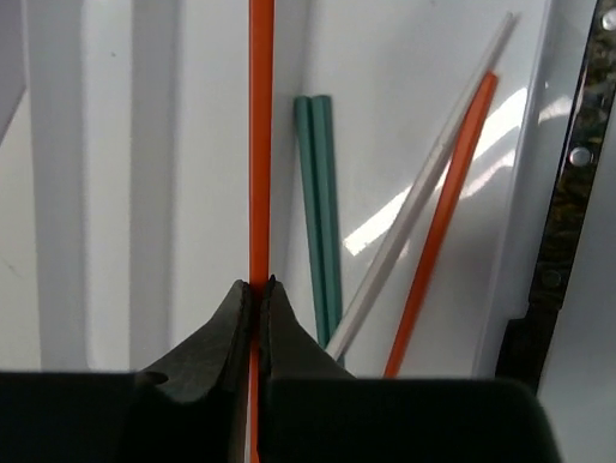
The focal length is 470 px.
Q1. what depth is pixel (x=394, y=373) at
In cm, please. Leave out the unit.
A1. 22.5

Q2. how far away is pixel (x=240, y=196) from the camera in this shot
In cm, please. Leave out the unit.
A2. 25.2

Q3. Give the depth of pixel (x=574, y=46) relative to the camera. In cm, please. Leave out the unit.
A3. 17.3

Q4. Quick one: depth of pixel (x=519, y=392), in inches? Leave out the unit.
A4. 1.4

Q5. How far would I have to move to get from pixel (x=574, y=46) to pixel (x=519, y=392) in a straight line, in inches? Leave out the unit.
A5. 7.0

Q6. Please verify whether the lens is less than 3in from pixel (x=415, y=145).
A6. no

